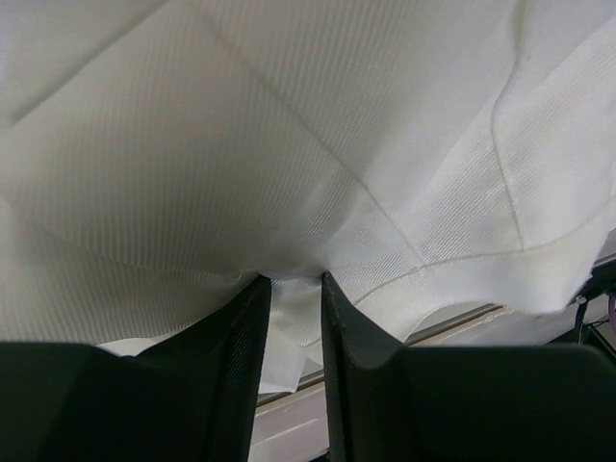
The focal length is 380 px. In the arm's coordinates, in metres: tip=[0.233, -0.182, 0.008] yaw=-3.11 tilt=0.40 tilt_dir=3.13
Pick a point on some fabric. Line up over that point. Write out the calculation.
Fabric: at (418, 149)
Spot straight below the gripper: (292, 276)
Gap right in the image ≈ 0.045 m
Gap up in the image ≈ 0.049 m
Image right, in the arm's axes = (cos(yaw), sin(yaw)) = (cos(-3.11), sin(-3.11)) = (-1.000, -0.032)
Image up, in the arm's axes = (-sin(yaw), cos(yaw)) = (0.032, -1.000)
Move = gap right × image right + gap up × image up = 0.045 × (-1.000, -0.032) + 0.049 × (0.032, -1.000) = (-0.043, -0.050) m
Goal = tip + move = (0.233, -0.182) + (-0.043, -0.050) = (0.190, -0.232) m
Distance to move = √((-0.043)² + (-0.050)²) = 0.066 m
Lined up to begin with (within 0.02 m)? 0.066 ≥ 0.02, so no
